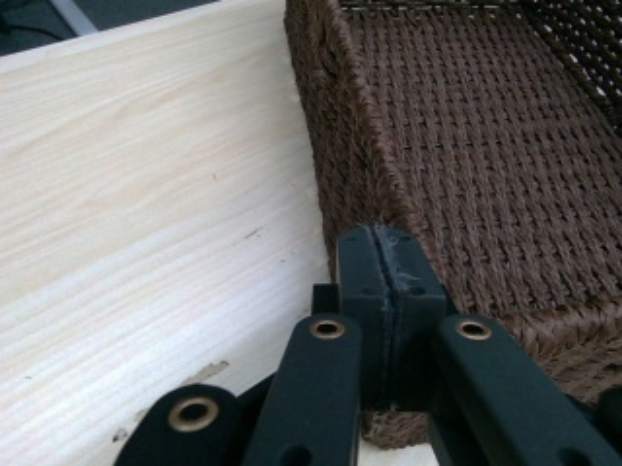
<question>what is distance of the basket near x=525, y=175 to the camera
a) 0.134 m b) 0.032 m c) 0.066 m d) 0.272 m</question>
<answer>d)</answer>
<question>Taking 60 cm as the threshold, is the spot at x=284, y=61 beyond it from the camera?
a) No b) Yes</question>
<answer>a)</answer>
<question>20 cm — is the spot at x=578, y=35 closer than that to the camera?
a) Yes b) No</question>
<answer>b)</answer>
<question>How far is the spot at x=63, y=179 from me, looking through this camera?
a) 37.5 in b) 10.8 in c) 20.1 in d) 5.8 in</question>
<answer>b)</answer>
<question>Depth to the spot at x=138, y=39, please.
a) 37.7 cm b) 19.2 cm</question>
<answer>a)</answer>
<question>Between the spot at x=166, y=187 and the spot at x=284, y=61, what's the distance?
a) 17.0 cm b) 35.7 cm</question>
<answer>a)</answer>
